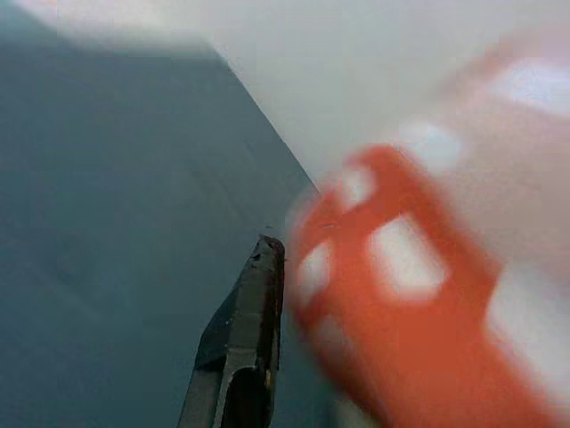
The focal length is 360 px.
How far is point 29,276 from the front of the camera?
8.52 inches

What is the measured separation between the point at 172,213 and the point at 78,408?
0.675ft

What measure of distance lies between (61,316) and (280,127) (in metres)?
0.62

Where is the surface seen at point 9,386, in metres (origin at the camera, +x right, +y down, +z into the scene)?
(-0.138, 0.086, 0.179)

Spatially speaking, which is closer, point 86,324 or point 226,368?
point 226,368

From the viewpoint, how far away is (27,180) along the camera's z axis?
0.829 ft

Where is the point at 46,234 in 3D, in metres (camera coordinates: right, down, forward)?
(-0.162, 0.014, 0.242)

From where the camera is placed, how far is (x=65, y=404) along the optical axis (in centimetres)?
19.4

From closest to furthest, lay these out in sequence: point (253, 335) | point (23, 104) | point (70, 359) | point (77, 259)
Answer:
point (253, 335) → point (70, 359) → point (77, 259) → point (23, 104)

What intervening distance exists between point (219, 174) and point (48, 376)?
0.35 meters

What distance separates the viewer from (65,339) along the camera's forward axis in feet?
0.70

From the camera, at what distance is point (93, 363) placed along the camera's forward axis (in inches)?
8.58

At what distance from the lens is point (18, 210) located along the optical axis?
0.23 m

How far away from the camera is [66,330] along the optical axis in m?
0.22

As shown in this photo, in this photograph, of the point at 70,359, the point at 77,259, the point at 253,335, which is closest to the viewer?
the point at 253,335

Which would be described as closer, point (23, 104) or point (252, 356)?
point (252, 356)

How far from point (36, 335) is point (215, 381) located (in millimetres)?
187

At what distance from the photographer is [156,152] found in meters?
0.42

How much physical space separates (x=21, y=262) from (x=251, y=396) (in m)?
0.21

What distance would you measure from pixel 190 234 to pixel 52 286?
0.16 metres

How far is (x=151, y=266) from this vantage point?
305 mm

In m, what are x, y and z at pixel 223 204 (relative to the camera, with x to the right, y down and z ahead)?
(-0.084, -0.011, 0.472)

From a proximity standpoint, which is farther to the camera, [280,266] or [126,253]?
[126,253]
